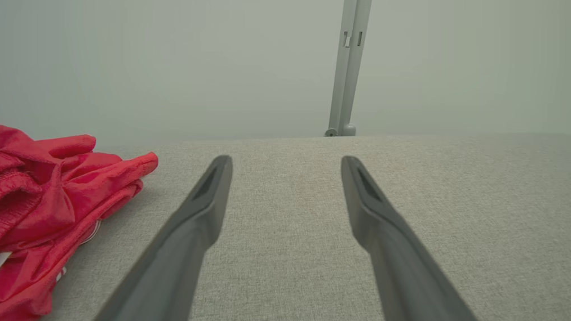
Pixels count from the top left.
Along the viewing direction, how far away is the spot at (318, 275)? Tell me briefly.
It's 247 millimeters away.
Please verify whether the lens is less than 600 millimeters from the spot at (429, 119). True or false?
False
how far is the spot at (429, 119) from the spot at (138, 209) in real life
Tell me briefly.
The distance is about 825 millimeters.
What's the camera-distance offset of the spot at (567, 110) beyond the spot at (315, 94)? Tell me briefly.
It's 148 millimeters farther away.
